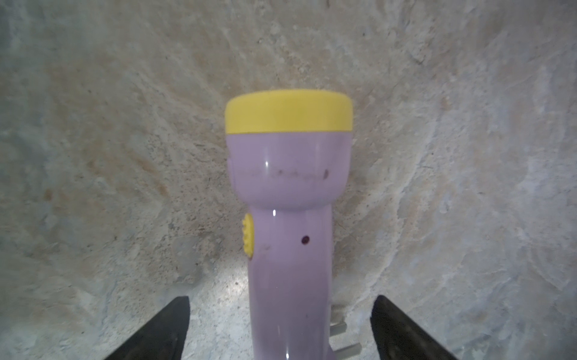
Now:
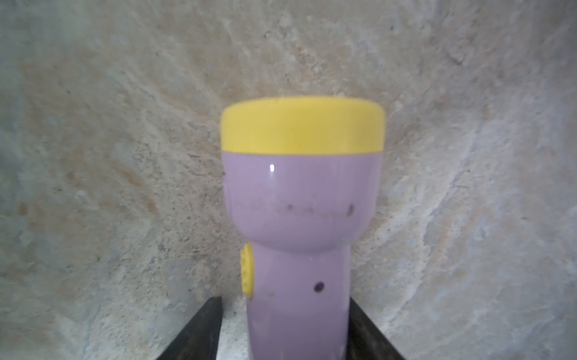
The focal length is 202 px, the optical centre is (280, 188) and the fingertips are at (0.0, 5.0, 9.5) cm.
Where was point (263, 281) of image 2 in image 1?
[261, 239]
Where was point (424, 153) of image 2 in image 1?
[394, 139]
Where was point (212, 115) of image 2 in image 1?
[214, 110]
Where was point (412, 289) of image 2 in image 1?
[389, 257]
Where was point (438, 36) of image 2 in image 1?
[402, 41]
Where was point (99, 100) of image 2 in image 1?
[117, 97]
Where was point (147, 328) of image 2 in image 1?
[159, 300]
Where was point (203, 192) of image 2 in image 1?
[207, 176]
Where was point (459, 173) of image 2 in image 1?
[425, 155]
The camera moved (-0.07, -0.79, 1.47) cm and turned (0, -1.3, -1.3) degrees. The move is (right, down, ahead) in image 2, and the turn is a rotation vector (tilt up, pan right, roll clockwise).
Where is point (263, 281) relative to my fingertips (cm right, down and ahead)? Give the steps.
Match in image 1: (261, 239)
Lens distortion: small
Without the rotation = (261, 239) rotated by (0, 1.3, 1.3) degrees = (264, 239)
Disparity in y = 239 − 281 = -42 px
Pixels from centre = 239 − 188 = 51 px
Depth = (focal length × move down − pixels from centre × move ahead) ÷ disparity = (202 × (-0.79) − 51 × 1.47) ÷ (-42) = (-159.58 − 74.97) ÷ (-42) = -234.55 ÷ (-42) = 5.6 cm
Right of the camera ≈ -0.5 cm
Down from the camera ≈ 2.4 cm
From the fingertips = (right, down, depth) − fingertips = (-0.5, 2.4, 5.6) − (0.0, 5.0, 9.5) = (-0.5, -2.6, -3.9) cm
Between the fingers? no
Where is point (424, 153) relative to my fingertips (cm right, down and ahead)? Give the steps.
Match in image 1: (394, 139)
Lens distortion: small
Without the rotation = (394, 139) rotated by (0, 1.3, 1.3) degrees = (401, 141)
Disparity in x = 401 − 424 = -23 px
Pixels from centre = 401 − 280 = 121 px
Depth = (focal length × move right − pixels from centre × move ahead) ÷ disparity = (202 × (-0.07) − 121 × 1.47) ÷ (-23) = (-14.14 − 177.87) ÷ (-23) = -192.01 ÷ (-23) = 8.3 cm
Right of the camera = (x − centre x) × depth ÷ focal length = (424 − 280) × 8.3 ÷ 202 = 5.9 cm
Down from the camera = (y − centre y) × depth ÷ focal length = (153 − 188) × 8.3 ÷ 202 = -1.4 cm
From the fingertips = (right, down, depth) − fingertips = (5.9, -1.4, 8.3) − (0.0, 5.0, 9.5) = (5.9, -6.4, -1.2) cm
Between the fingers? no
